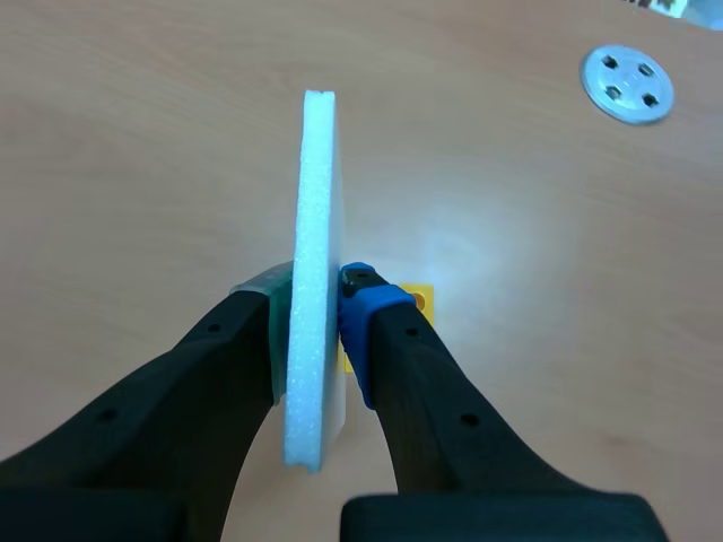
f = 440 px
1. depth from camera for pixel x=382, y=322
9.2 cm
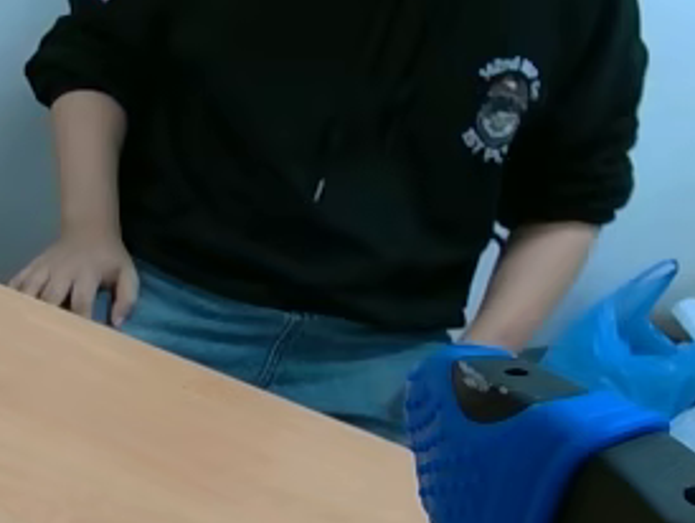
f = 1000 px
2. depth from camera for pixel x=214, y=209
95.0 cm
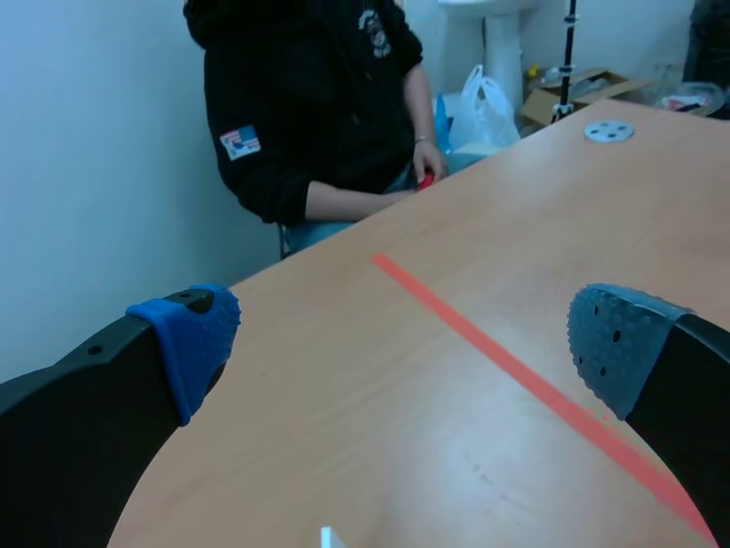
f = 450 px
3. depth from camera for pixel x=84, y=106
75.3 cm
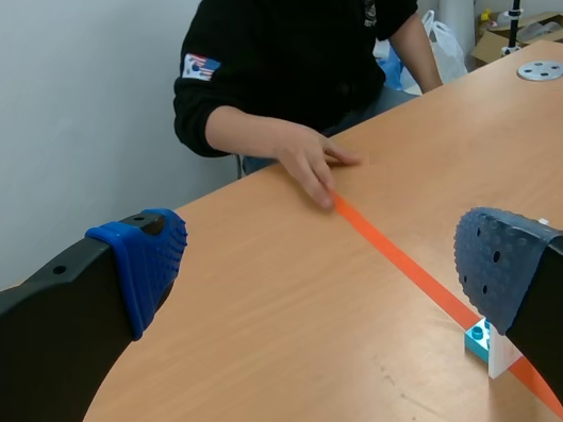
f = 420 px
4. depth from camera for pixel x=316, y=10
76.1 cm
